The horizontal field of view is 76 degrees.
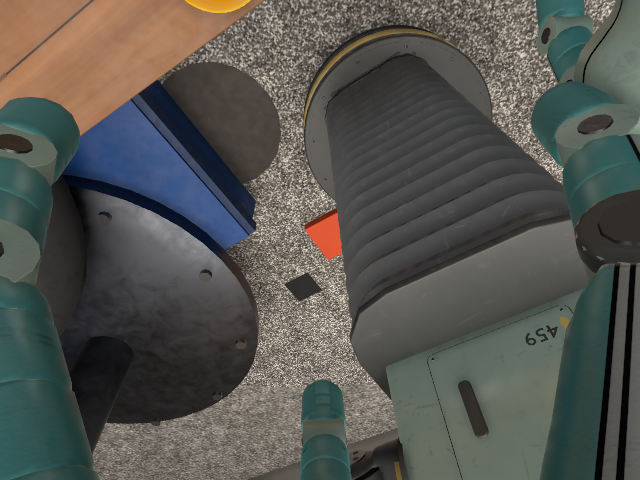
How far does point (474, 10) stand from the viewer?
123.1 cm

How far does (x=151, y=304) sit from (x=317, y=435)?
4.639ft

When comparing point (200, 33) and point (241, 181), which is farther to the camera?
point (241, 181)

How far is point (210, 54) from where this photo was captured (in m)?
1.279

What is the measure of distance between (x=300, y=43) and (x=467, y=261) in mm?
1077

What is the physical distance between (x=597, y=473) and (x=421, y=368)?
0.464 meters

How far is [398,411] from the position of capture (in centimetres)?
46.0

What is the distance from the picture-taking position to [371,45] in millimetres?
1049

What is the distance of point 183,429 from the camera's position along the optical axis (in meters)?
2.465

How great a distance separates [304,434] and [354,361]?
208.1 cm

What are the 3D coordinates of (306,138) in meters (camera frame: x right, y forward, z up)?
(-0.039, 1.186, 0.293)

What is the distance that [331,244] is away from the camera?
166.2 centimetres

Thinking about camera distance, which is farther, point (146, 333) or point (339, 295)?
point (339, 295)

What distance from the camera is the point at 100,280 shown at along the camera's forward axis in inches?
53.58

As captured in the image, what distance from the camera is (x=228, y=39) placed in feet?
4.120

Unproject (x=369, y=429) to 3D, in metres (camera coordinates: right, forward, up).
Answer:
(0.305, 2.525, -1.167)

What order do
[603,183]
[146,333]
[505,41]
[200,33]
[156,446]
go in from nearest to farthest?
[603,183] → [200,33] → [505,41] → [146,333] → [156,446]

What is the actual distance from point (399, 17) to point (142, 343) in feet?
4.684

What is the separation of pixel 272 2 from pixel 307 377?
176.0 centimetres

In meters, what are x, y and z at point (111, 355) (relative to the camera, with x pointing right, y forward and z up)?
(-0.745, 1.465, -0.413)

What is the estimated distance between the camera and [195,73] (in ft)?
4.283

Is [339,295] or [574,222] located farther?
[339,295]

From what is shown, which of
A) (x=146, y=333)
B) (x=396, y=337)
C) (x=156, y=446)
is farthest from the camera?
(x=156, y=446)
